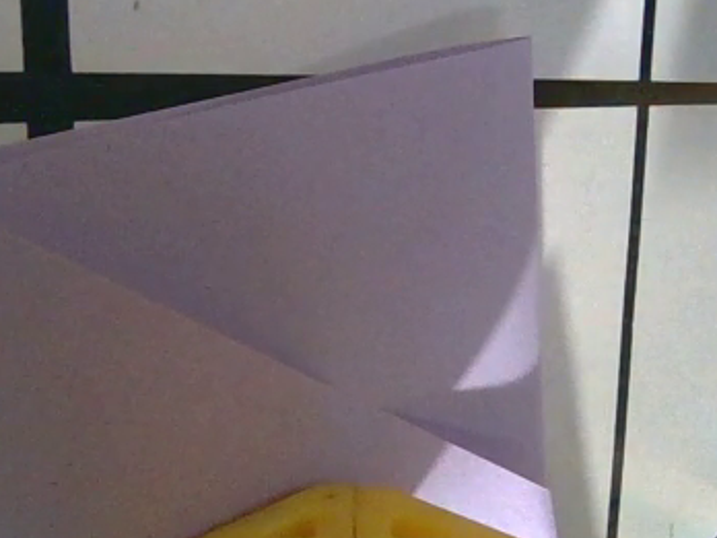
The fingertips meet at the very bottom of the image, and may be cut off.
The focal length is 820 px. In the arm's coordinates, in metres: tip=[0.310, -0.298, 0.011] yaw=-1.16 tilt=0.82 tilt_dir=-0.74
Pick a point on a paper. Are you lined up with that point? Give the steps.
Paper: pixel (81, 423)
Where the gripper would land if it went straight down: (332, 522)
Offset right in the picture ≈ -0.030 m
Offset up in the picture ≈ 0.021 m
Picture right, in the arm's axes = (cos(yaw), sin(yaw)) = (cos(-1.16), sin(-1.16)) = (0.399, -0.917)
Picture up, in the arm's axes = (-sin(yaw), cos(yaw)) = (0.917, 0.399)
Move = offset right * picture right + offset up * picture up = -0.030 * (0.399, -0.917) + 0.021 * (0.917, 0.399) = (0.007, 0.036) m
Target = tip + move = (0.310, -0.298) + (0.007, 0.036) = (0.317, -0.262) m
Length of the move = sqrt(0.007^2 + 0.036^2) = 0.037 m
Lined up (within 0.02 m)? 0.037 >= 0.02, so no
